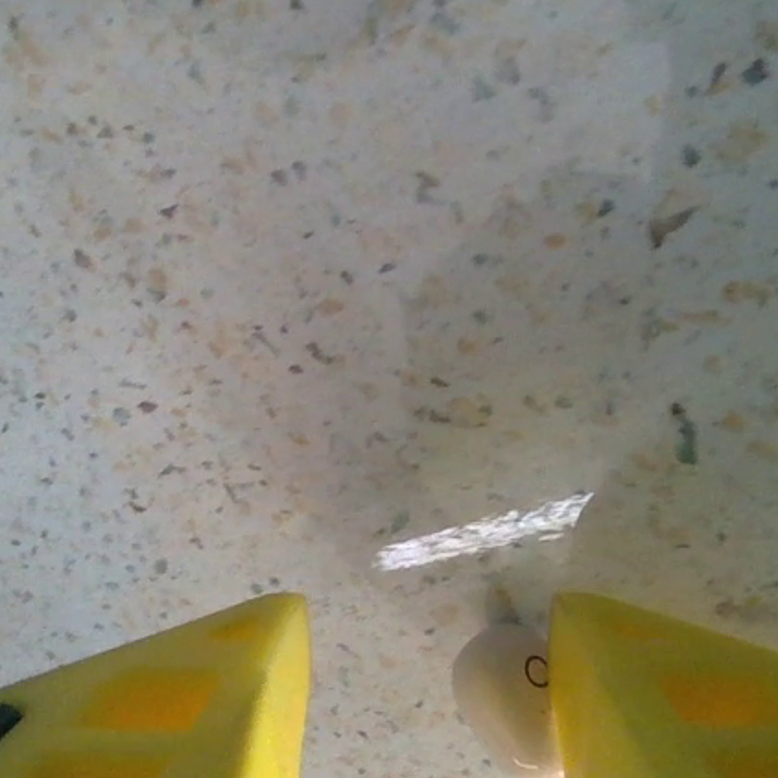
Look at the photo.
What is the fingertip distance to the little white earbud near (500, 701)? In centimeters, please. roughly 1.5 centimeters
